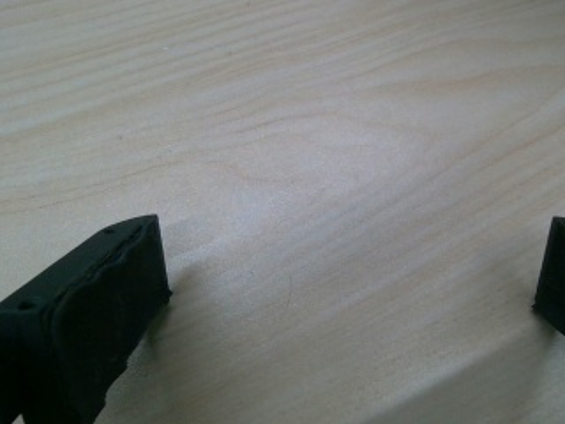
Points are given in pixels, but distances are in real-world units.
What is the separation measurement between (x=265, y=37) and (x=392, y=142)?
6.3 cm

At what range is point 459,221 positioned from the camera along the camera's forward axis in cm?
10.6

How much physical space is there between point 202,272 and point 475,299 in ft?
0.24

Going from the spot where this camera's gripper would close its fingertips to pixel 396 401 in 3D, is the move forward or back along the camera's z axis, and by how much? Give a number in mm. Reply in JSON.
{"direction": "back", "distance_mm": 23}

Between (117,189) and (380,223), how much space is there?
0.08 m

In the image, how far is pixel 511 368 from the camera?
0.09 metres

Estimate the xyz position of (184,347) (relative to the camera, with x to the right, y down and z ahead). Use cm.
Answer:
(-2.4, 3.4, 9.8)

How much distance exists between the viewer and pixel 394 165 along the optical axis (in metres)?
0.12

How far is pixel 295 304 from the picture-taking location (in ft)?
0.33

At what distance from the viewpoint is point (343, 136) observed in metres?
0.12

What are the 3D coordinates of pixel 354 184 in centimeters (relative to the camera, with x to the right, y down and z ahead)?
(2.2, -0.8, 11.3)

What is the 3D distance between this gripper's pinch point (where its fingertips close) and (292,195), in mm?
21

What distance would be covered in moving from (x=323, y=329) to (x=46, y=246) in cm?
8.0

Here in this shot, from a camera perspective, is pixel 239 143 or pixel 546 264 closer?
pixel 546 264

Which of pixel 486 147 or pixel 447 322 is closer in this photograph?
pixel 447 322

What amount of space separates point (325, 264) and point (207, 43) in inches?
3.65

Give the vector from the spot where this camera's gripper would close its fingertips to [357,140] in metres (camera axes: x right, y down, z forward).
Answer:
(0.004, -0.030, 0.008)

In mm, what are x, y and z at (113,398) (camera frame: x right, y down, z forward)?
(-40, 44, 94)

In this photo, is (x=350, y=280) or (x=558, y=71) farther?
(x=558, y=71)

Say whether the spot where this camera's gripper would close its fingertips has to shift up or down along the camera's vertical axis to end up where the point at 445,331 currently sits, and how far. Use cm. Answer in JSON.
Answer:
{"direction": "down", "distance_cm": 2.3}

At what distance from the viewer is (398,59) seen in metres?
0.13

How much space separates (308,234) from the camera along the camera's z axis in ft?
0.35

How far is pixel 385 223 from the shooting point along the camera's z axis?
107mm

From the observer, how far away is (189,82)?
134 mm

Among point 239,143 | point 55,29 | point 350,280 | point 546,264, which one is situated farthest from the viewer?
point 55,29

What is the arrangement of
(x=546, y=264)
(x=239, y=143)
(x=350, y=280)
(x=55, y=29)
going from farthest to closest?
(x=55, y=29)
(x=239, y=143)
(x=350, y=280)
(x=546, y=264)

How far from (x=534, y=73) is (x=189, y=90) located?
12.0 centimetres
